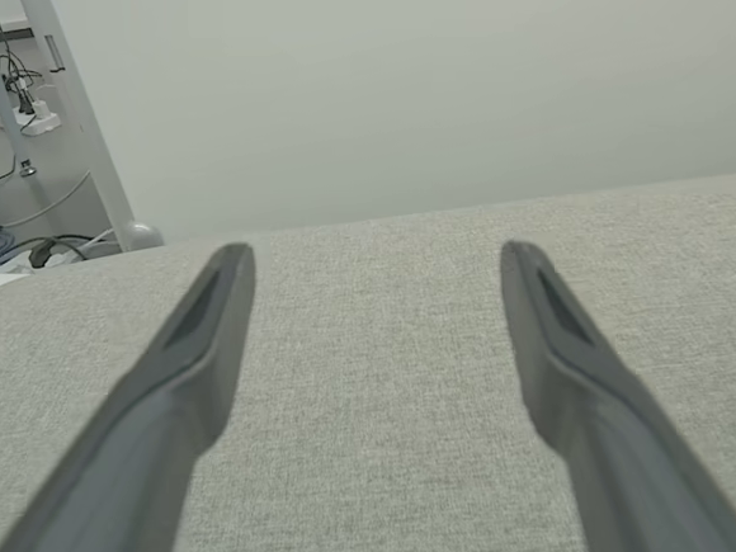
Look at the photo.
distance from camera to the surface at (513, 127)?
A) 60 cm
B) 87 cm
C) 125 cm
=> A) 60 cm
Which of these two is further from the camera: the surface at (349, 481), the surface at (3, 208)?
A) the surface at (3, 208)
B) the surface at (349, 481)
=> A) the surface at (3, 208)
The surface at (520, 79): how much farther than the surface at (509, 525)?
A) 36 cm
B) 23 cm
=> A) 36 cm
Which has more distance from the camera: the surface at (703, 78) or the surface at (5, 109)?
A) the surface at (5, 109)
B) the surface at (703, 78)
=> A) the surface at (5, 109)
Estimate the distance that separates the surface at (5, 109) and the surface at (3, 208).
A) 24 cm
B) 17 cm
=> A) 24 cm
